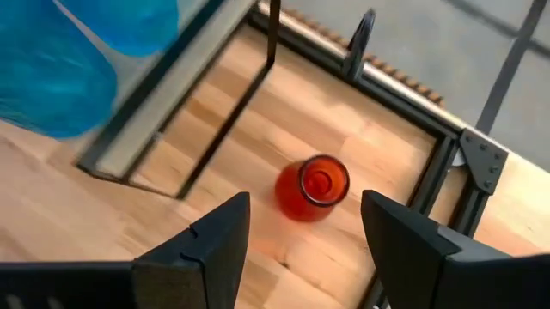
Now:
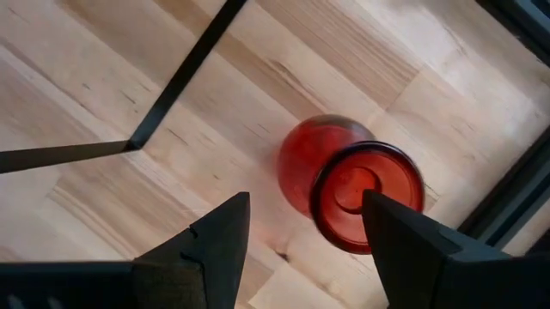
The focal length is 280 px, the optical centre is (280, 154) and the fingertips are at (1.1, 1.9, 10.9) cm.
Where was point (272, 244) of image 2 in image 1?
[275, 256]
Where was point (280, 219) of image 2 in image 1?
[279, 236]
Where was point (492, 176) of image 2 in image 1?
[405, 191]
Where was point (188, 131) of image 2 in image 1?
[214, 186]
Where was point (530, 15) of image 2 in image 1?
[396, 103]
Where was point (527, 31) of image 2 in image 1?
[398, 110]
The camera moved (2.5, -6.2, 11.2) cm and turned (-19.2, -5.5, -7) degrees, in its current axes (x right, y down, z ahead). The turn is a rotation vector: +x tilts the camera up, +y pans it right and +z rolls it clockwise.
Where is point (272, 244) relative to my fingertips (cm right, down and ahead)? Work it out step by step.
Match in image 1: (275, 256)
Lens distortion: small
Corrected for the turn = (275, 256) rotated by (19.2, 5.5, 7) degrees = (295, 159)
Disparity in y = 159 - 244 = -85 px
Pixels from centre = 159 - 154 = 5 px
Depth = (focal length · move down - pixels from centre · move ahead) / disparity = (280 · (-6.2) - 5 · 11.2) / (-85) = (-1736 - 56) / (-85) = -1792 / (-85) = 21.1 cm
Right of the camera = (x - centre x) · depth / focal length = (272 - 280) · 21.1 / 280 = -0.6 cm
Down from the camera = (y - centre y) · depth / focal length = (244 - 154) · 21.1 / 280 = 6.8 cm
From the fingertips = (right, down, depth) - fingertips = (-0.6, 6.8, 21.1) - (1.1, 1.9, 10.9) = (-1.7, 4.9, 10.2) cm
Would the fingertips close on that exact spot? no
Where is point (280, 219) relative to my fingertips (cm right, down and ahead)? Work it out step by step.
Match in image 1: (279, 236)
Lens distortion: small
Corrected for the turn = (279, 236) rotated by (19.2, 5.5, 7) degrees = (302, 141)
Disparity in y = 141 - 219 = -78 px
Pixels from centre = 141 - 154 = -13 px
Depth = (focal length · move down - pixels from centre · move ahead) / disparity = (280 · (-6.2) - (-13) · 11.2) / (-78) = (-1736 - (-145.6)) / (-78) = -1590.4 / (-78) = 20.4 cm
Right of the camera = (x - centre x) · depth / focal length = (280 - 280) · 20.4 / 280 = 0.0 cm
Down from the camera = (y - centre y) · depth / focal length = (219 - 154) · 20.4 / 280 = 4.7 cm
From the fingertips = (right, down, depth) - fingertips = (0.0, 4.7, 20.4) - (1.1, 1.9, 10.9) = (-1.1, 2.8, 9.5) cm
Would the fingertips close on that exact spot? no
